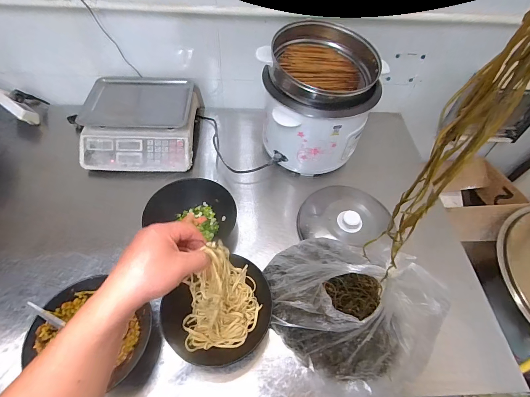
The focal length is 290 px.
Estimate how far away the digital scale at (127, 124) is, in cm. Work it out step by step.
Edge pixels: (67, 119), (195, 119)
Real size ~ 36.0 cm
Size in the image = 195 - 67 = 128 px
Distance = focal length * real size / size in the image = 290 * 36.0 / 128 = 81.6 cm
